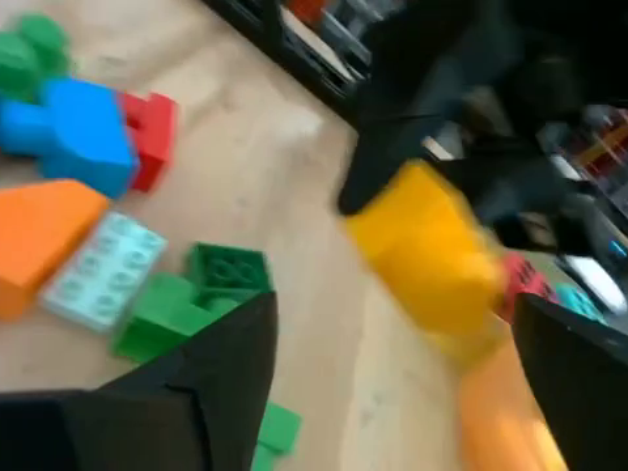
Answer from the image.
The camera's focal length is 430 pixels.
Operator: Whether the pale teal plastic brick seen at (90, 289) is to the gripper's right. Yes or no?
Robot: no
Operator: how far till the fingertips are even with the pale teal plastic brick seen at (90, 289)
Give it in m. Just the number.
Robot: 0.085
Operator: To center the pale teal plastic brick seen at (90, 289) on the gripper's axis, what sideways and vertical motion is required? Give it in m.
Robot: left by 0.140; down by 0.039
